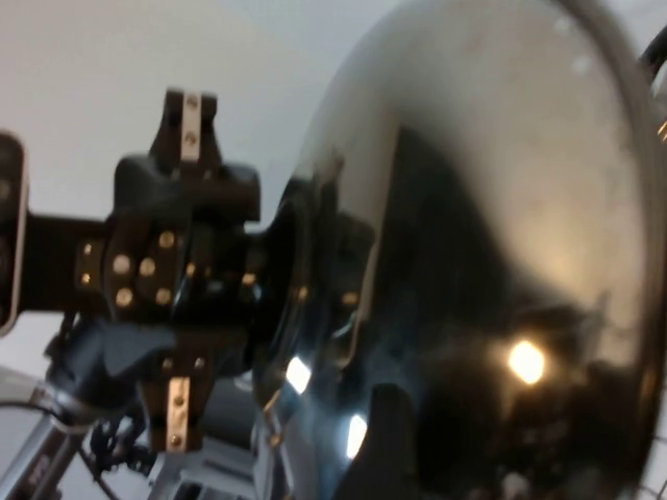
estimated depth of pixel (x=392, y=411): 4.0 inches.
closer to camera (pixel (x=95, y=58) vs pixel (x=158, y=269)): Pixel (x=158, y=269).
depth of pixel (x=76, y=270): 10.3 inches.
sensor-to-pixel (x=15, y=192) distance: 10.5 inches.
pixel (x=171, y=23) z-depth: 29.1 inches.
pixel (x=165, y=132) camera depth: 10.4 inches.
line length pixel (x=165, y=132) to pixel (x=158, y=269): 2.3 inches.
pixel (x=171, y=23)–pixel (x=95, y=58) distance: 3.9 inches.
